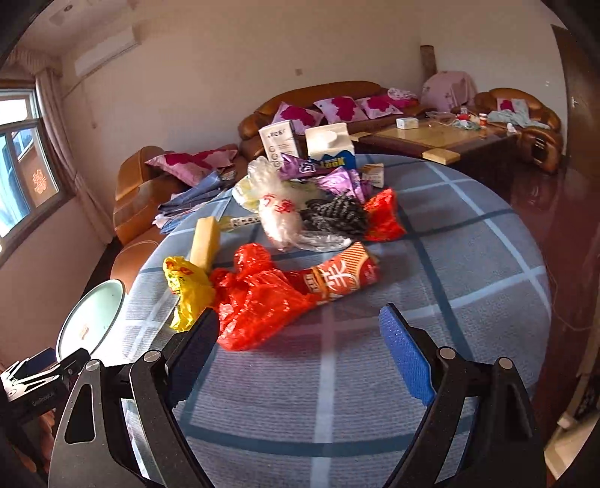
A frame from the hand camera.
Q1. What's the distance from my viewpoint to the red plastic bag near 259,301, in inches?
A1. 6.9 inches

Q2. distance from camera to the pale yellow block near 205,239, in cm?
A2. 30.0 centimetres

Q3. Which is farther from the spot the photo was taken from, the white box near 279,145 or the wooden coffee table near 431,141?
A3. the wooden coffee table

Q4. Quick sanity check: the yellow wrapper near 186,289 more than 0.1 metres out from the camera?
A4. yes

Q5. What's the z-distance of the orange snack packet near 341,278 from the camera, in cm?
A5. 20.4 centimetres

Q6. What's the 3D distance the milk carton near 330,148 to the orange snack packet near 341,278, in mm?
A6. 225 millimetres

